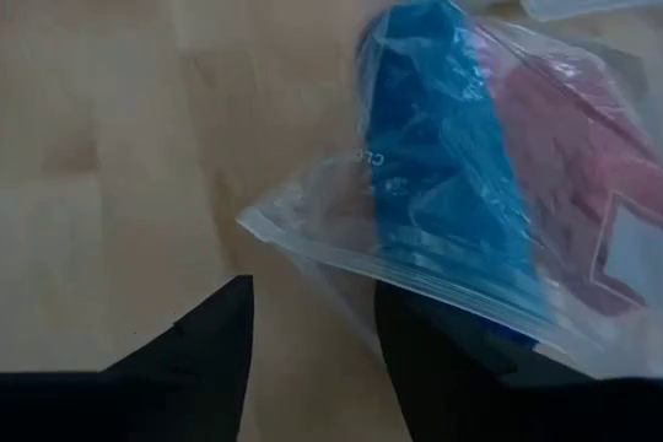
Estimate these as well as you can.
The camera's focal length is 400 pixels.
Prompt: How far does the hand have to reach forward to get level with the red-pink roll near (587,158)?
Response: That'd be 9.4 centimetres.

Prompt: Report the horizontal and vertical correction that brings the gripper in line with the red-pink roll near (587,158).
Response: Needs 13.9 centimetres to the right and 1.8 centimetres up to point at the red-pink roll near (587,158).

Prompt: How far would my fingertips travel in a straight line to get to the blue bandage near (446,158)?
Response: 5.2 centimetres.

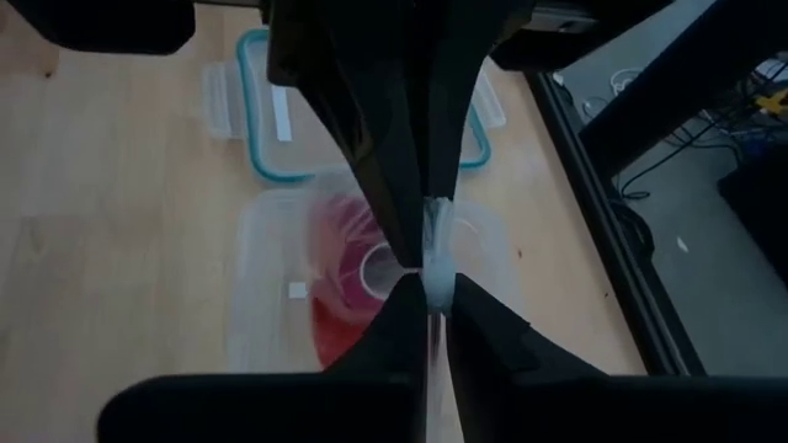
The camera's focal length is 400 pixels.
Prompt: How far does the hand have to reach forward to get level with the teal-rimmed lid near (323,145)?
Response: That'd be 26.8 centimetres.

